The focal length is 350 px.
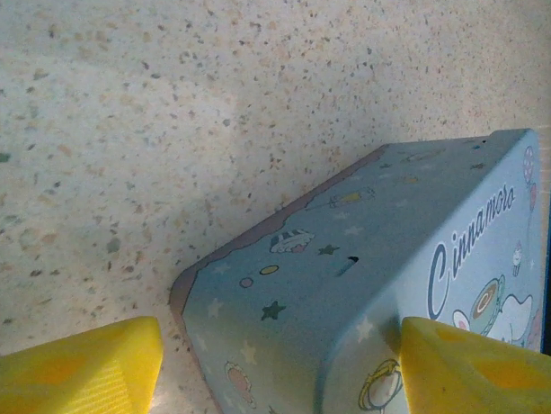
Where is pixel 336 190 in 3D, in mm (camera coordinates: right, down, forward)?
(28, -8, 164)

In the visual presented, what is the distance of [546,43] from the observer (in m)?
0.466

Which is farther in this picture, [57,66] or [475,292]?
[475,292]

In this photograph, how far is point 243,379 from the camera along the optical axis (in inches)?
4.06

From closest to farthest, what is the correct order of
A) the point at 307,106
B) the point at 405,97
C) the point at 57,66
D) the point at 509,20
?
the point at 57,66, the point at 307,106, the point at 405,97, the point at 509,20

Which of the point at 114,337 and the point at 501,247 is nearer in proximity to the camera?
the point at 114,337

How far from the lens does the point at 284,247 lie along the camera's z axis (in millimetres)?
124

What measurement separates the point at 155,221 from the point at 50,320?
4.3cm

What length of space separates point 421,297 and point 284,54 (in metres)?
0.117

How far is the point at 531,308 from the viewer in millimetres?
187

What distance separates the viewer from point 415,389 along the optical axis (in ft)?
0.270

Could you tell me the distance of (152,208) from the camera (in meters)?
0.122

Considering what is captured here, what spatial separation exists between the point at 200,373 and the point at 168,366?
0.014m

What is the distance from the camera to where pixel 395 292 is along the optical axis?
0.091 m

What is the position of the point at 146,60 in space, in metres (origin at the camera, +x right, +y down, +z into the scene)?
(-0.044, -0.049, 0.117)

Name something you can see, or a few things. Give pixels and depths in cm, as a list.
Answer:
- tin box [344, 289]: 9.1 cm

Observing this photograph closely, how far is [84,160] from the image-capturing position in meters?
0.106

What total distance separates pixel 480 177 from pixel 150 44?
0.421 ft
